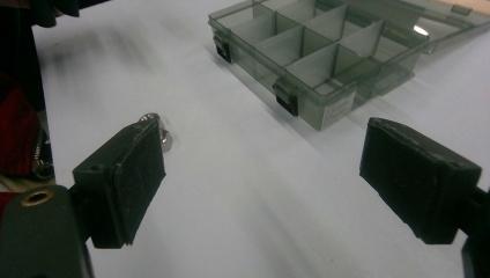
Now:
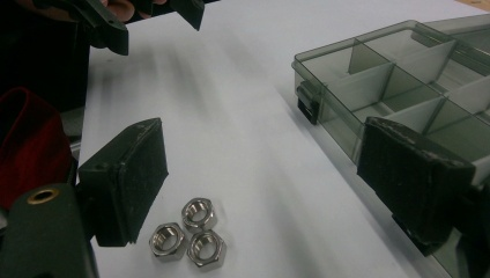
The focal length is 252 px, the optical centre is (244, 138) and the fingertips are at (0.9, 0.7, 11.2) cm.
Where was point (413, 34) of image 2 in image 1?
out of view
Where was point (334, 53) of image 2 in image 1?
[240, 12]
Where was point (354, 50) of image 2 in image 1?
[254, 9]
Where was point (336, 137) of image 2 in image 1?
[246, 67]
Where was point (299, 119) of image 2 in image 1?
[219, 61]
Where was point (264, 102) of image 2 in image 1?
[193, 56]
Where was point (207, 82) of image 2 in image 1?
[148, 48]
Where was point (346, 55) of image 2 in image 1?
[249, 13]
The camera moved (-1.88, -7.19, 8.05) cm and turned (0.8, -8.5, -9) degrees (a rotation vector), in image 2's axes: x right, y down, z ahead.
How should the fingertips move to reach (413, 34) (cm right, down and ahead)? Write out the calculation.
In image 1: out of view, so can't triangulate
Estimated depth ≈ 24.6 cm
Right of the camera ≈ 16.6 cm
Down from the camera ≈ -10.3 cm
From the fingertips = (right, down, depth) − fingertips = (16.6, -10.3, 24.6) − (0.9, 0.7, 11.2) = (15.7, -11.0, 13.4) cm
Between the fingers? no
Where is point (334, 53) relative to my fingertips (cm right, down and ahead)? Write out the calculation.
In image 1: (240, 12)
Lens distortion: small
With the camera's turn undone = (240, 12) rotated by (-0.8, 8.5, 9) degrees = (297, 18)
Disparity in x = 297 − 334 = -37 px
Pixels from centre = 297 − 244 = 53 px
Depth = (focal length × move right − pixels from centre × move ahead) / disparity = (252 × (-1.88) − 53 × 8.05) / (-37) = (-473.76 − 426.65) / (-37) = -900.41 / (-37) = 24.3 cm
Right of the camera = (x − centre x) × depth / focal length = (334 − 244) × 24.3 / 252 = 8.7 cm
Down from the camera = (y − centre y) × depth / focal length = (53 − 138) × 24.3 / 252 = -8.2 cm
From the fingertips = (right, down, depth) − fingertips = (8.7, -8.2, 24.3) − (0.9, 0.7, 11.2) = (7.8, -8.9, 13.1) cm
Between the fingers? no
